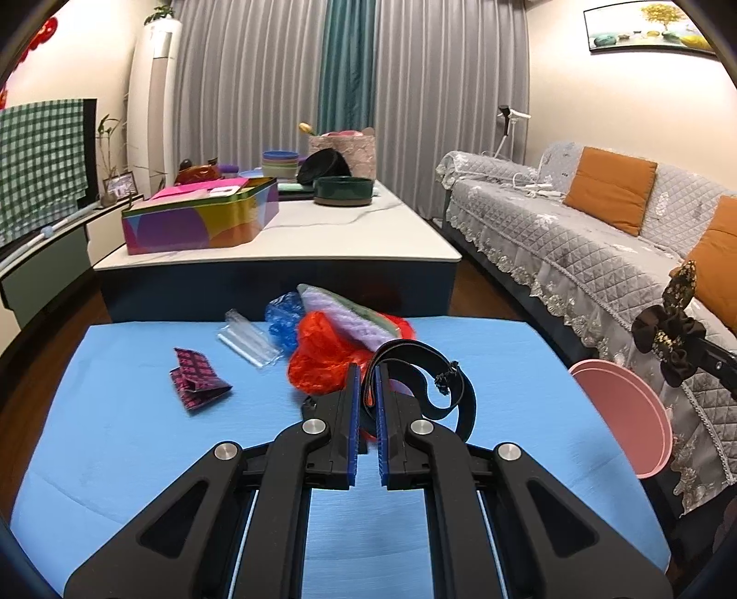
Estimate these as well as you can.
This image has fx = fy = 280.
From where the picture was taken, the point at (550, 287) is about 77.3 cm away.
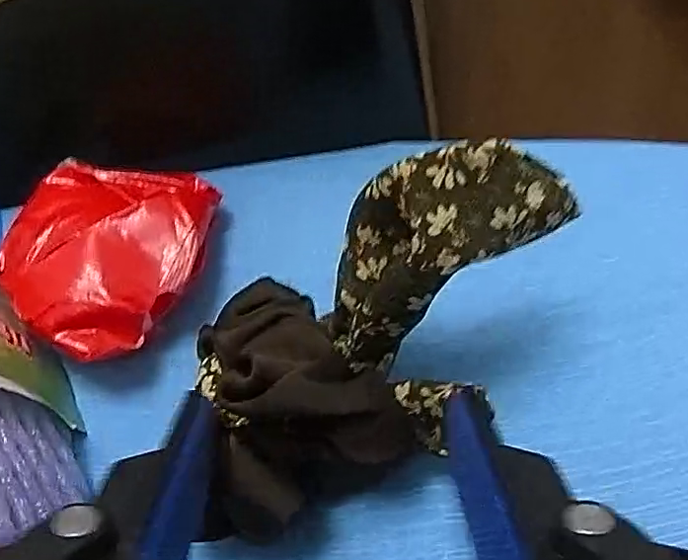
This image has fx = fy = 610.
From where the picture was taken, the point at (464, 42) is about 90.3 cm away.
